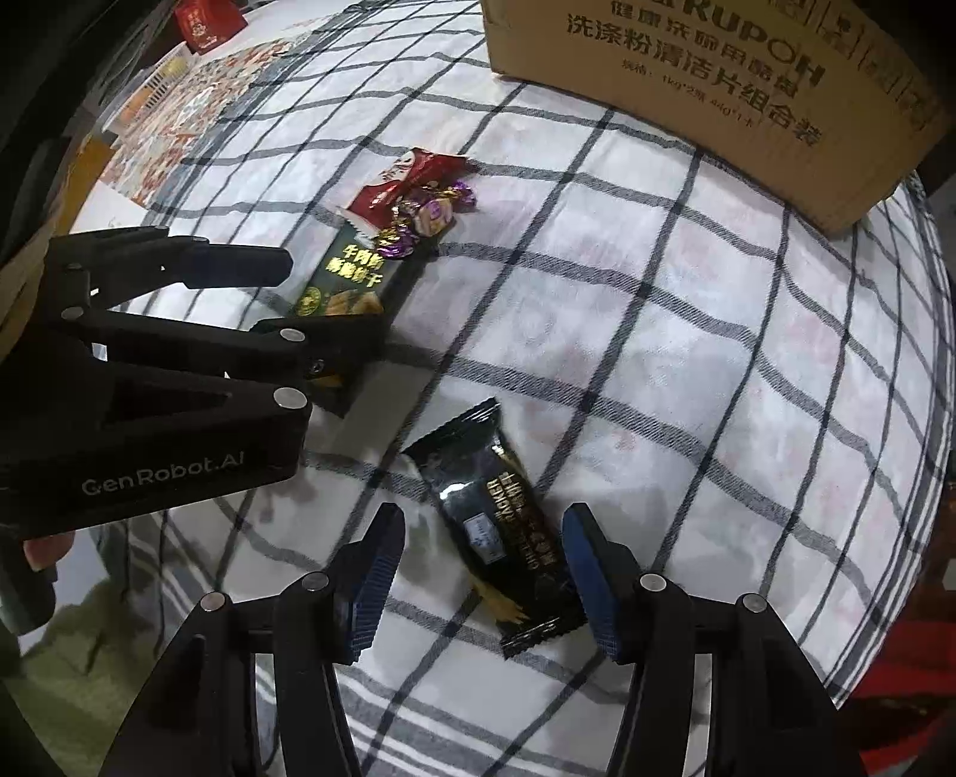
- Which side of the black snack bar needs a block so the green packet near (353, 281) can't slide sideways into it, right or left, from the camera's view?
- Left.
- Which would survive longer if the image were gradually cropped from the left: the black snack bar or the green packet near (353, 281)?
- The black snack bar.
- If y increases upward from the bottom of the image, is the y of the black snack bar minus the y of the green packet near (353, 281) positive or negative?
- Negative.
